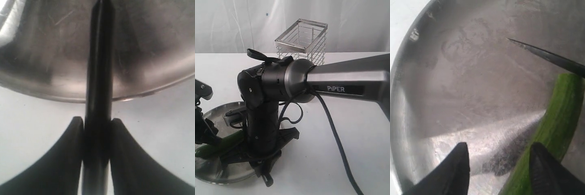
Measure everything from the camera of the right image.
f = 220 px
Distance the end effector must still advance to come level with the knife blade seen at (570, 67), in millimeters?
71
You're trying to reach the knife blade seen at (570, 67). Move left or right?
right
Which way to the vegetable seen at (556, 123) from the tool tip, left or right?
right
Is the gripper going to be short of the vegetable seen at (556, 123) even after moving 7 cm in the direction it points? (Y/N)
N
